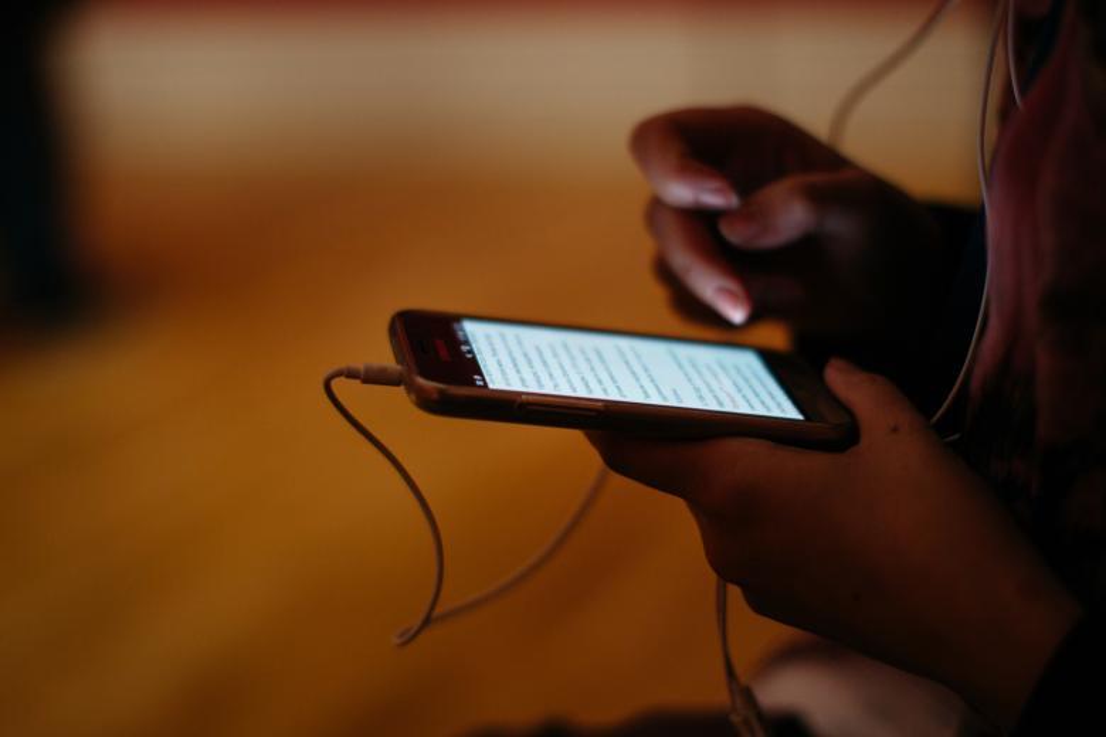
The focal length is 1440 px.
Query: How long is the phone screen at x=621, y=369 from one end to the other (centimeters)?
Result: 10.7
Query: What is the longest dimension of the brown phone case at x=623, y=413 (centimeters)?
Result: 12.8
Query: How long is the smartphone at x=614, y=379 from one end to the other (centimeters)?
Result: 14.2
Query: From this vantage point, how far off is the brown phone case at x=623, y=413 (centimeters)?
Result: 41.3
